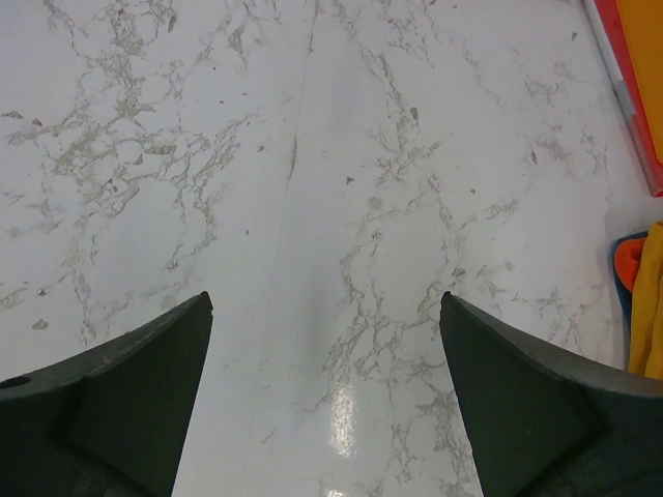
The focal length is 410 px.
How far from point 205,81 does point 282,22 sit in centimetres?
10.4

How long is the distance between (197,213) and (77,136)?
0.12 metres

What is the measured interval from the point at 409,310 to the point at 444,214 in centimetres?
9.6

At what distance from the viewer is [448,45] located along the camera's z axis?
0.43m

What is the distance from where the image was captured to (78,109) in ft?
1.15

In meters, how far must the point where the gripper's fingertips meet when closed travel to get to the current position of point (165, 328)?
0.06

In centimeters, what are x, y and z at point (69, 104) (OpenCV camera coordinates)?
(-22.7, -12.8, 35.1)

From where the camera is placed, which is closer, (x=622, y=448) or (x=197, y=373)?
(x=622, y=448)

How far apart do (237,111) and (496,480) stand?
35.1 centimetres

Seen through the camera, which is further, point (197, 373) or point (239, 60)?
point (239, 60)

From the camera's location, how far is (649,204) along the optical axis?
1.333ft

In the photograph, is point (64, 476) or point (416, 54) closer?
point (64, 476)

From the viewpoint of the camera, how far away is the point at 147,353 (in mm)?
98

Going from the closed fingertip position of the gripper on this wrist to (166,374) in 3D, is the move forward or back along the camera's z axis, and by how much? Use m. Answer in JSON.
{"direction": "back", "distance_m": 0.040}

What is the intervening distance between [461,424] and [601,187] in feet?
0.90

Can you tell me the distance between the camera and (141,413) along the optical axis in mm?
95

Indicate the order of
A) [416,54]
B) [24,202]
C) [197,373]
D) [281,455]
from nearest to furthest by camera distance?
[197,373], [281,455], [24,202], [416,54]

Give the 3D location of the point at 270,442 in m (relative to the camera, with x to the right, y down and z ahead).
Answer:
(-0.044, 0.145, 0.301)

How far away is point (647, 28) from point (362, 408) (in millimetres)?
513

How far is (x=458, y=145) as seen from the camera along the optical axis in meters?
0.39

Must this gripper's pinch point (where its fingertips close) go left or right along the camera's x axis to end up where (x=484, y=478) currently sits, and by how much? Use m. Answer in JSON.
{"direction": "right", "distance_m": 0.044}

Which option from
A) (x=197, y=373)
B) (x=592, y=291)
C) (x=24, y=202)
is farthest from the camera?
(x=592, y=291)

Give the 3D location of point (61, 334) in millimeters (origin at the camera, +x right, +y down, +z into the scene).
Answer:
(-201, 64, 301)

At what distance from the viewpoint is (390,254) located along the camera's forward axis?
13.93 inches

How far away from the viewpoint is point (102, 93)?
1.174ft

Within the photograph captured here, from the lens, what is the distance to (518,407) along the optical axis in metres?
0.09

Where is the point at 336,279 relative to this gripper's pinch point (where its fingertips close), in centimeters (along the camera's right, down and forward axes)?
(0.8, 0.4, 19.2)
